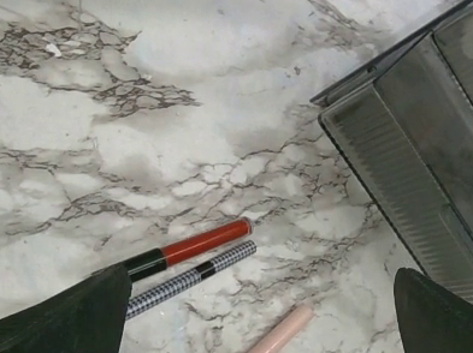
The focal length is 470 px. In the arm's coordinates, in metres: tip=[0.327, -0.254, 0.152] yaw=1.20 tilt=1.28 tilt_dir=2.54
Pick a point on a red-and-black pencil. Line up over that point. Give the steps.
Red-and-black pencil: pixel (151, 262)
Where the gripper would land: (116, 319)
Error right in the image ≈ 0.012 m
Error up in the image ≈ 0.030 m
Image right, in the arm's axes = (cos(yaw), sin(yaw)) = (cos(1.20), sin(1.20)) = (0.362, 0.932)
Image up, in the arm's axes = (-sin(yaw), cos(yaw)) = (-0.932, 0.362)
Move = error right × image right + error up × image up = 0.012 × (0.362, 0.932) + 0.030 × (-0.932, 0.362) = (-0.024, 0.022) m
New position = tip + move = (0.327, -0.254) + (-0.024, 0.022) = (0.303, -0.232) m
Length of the move = √((-0.024)² + 0.022²) = 0.033 m
Already lined up (within 0.02 m)? 0.033 ≥ 0.02, so no
